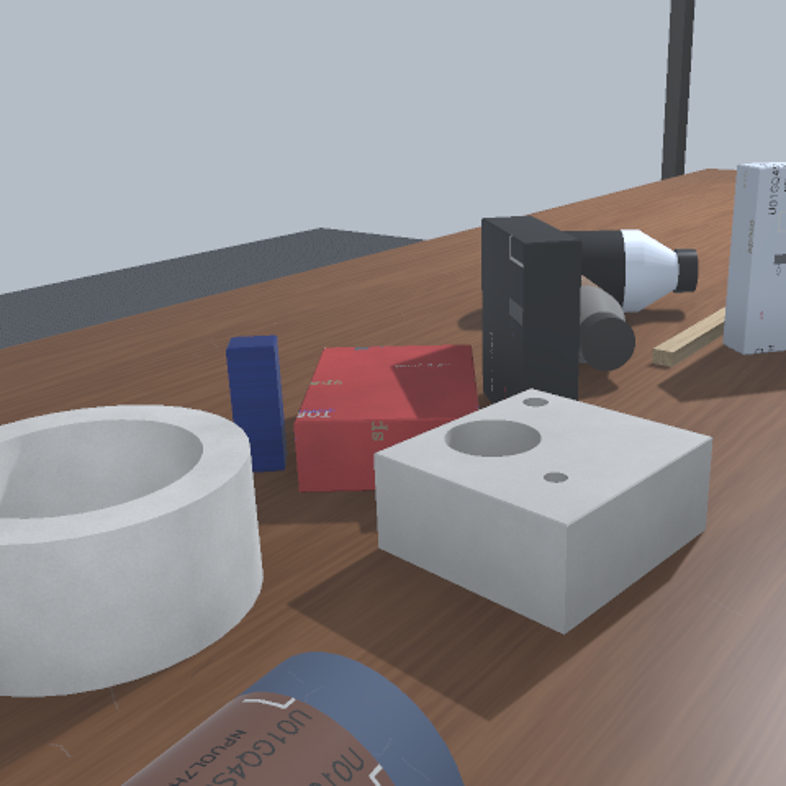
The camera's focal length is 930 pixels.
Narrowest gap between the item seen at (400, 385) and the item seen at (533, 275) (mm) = 9 mm
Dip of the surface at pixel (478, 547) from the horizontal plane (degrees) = 90 deg
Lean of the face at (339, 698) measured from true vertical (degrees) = 80 deg
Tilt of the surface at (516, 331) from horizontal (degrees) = 90 deg
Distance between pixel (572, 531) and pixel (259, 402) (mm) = 169 mm
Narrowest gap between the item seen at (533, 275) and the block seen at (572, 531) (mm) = 29 mm
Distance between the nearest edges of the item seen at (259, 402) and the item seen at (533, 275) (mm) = 106 mm
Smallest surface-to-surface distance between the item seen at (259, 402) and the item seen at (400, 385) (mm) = 9 mm
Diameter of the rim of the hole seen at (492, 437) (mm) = 35 mm
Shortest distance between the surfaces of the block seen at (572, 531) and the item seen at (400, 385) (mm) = 4 mm
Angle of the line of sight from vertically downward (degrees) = 71 deg
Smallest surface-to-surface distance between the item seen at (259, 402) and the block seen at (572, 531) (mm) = 80 mm
